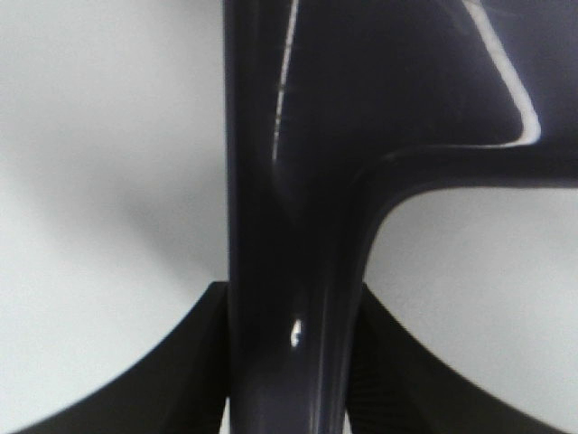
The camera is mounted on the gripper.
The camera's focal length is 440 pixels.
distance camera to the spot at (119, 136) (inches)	5.1
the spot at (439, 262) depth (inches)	5.5
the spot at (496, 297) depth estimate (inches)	5.6
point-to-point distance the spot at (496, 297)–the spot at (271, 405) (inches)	3.1
